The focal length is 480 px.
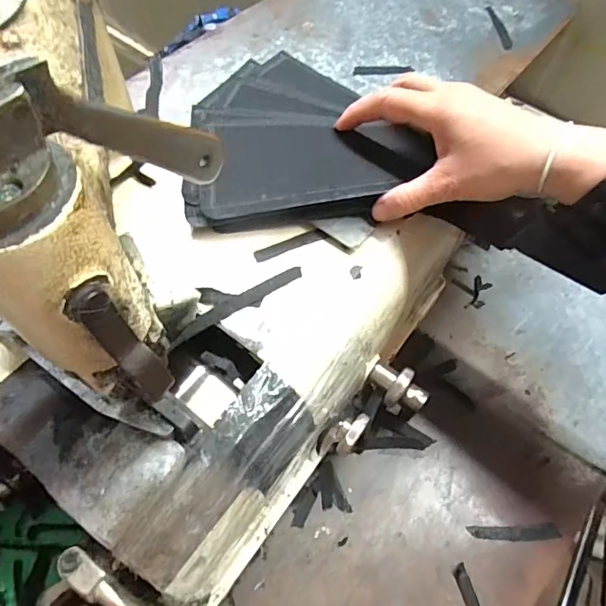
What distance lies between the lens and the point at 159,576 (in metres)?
0.25

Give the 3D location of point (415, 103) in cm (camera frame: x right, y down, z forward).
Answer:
(7.0, -12.4, 29.7)

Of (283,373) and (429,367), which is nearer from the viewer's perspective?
(283,373)

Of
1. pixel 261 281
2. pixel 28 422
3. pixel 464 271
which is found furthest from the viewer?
pixel 464 271

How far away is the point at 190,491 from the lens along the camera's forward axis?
0.862ft

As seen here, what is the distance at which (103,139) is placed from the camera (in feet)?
0.53

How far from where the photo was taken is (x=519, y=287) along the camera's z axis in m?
0.49

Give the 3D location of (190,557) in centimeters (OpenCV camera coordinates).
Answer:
(-6.1, 13.8, 26.1)

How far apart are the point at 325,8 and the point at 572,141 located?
31.7 centimetres

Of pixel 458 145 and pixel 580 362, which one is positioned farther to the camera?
pixel 580 362

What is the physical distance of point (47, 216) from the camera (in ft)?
0.45

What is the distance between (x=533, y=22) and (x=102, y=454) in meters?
0.55

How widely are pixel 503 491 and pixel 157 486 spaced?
11.19 inches

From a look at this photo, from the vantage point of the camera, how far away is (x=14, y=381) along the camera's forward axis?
282 millimetres

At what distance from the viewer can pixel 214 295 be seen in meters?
0.31

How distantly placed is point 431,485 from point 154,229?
297mm

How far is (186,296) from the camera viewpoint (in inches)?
10.80

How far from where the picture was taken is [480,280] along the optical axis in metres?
0.49

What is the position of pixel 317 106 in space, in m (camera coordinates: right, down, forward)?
(0.011, -0.155, 0.378)

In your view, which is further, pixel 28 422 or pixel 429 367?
pixel 429 367

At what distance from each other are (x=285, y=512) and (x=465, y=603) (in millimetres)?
148

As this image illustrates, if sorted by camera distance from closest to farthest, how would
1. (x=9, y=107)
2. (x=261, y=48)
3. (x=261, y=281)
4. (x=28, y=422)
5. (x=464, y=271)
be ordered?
(x=9, y=107), (x=28, y=422), (x=261, y=281), (x=261, y=48), (x=464, y=271)

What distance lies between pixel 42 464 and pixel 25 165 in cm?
19.3
